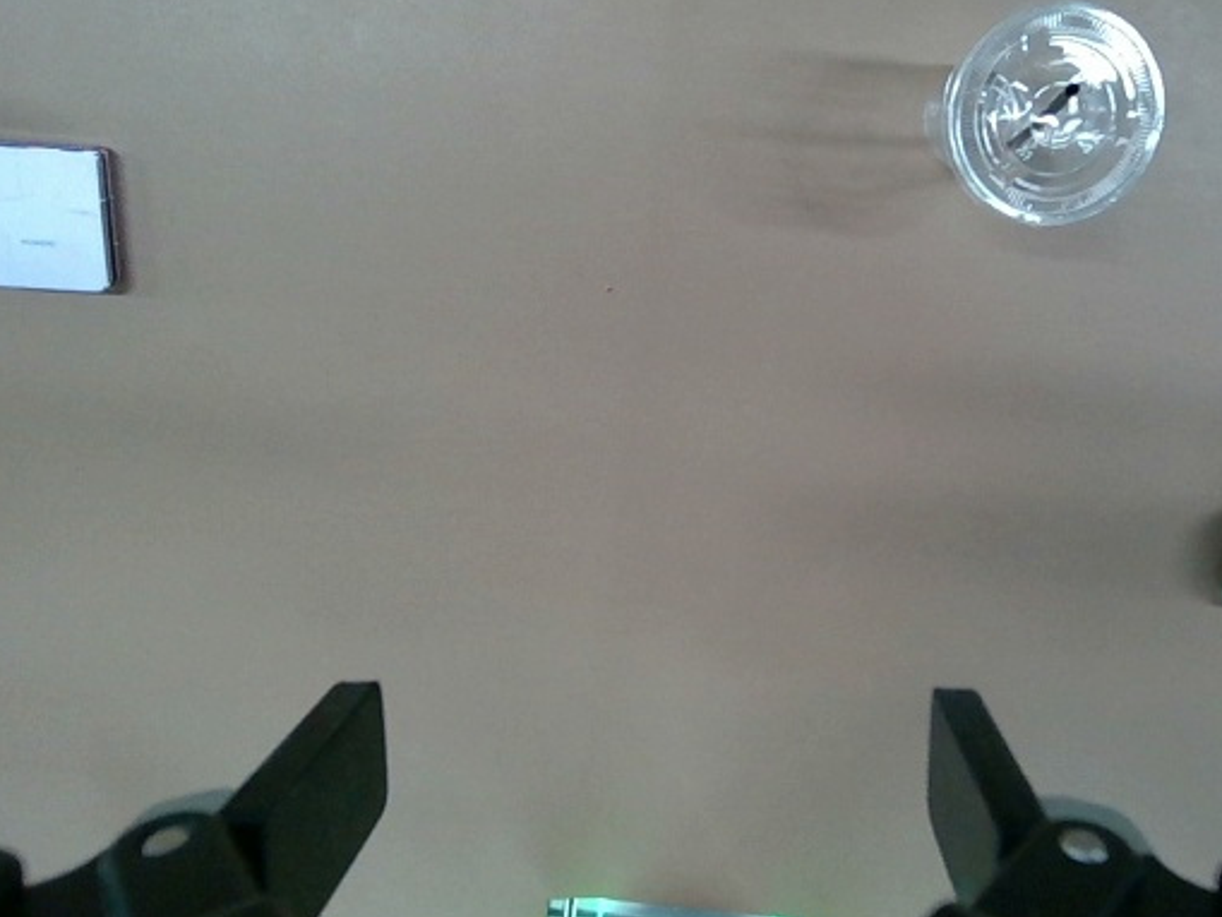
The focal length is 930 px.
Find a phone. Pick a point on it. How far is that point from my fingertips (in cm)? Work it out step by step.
Where the fingertips would meet: pixel (667, 711), depth ≈ 16.4 cm
Phone: pixel (44, 219), depth ≈ 54.7 cm
Ahead = object depth − fingertip depth = 54.7 − 16.4 = 38.3 cm
Right of the fingertips ≈ -39.6 cm
Down from the fingertips ≈ -15.1 cm
Total distance = √(ahead² + right² + down²) = √(38.3² + (-39.6)² + (-15.1)²) = 57.1 cm
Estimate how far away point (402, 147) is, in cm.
55.6
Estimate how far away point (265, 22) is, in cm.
53.7
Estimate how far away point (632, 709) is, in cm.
65.5
